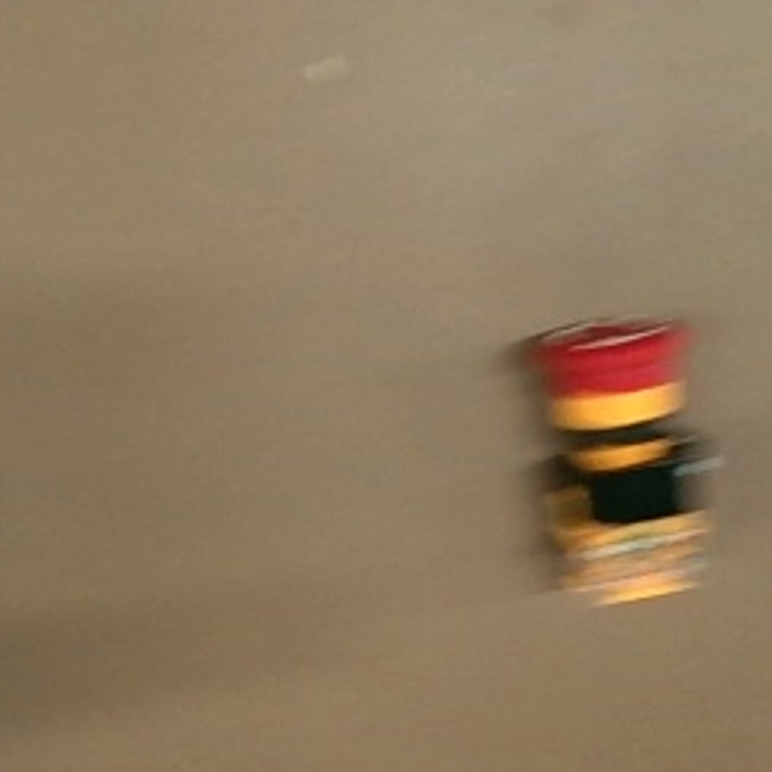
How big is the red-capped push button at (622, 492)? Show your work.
Physical span ~ 8.0 cm
Edges: (600, 321), (636, 599)
Span in the image = sqrt((636 - 600)**2 + (599 - 321)**2) = 280 px
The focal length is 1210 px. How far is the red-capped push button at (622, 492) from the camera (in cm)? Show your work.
Depth = focal length * physical span / span in the image = 1210 * 8.0 / 280 = 34.6 cm
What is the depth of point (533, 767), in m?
0.385
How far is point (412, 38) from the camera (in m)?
0.334
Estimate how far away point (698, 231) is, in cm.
35.3
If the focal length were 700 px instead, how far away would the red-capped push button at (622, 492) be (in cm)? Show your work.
Depth = focal length * physical span / span in the image = 700 * 8.0 / 280 = 20.0 cm
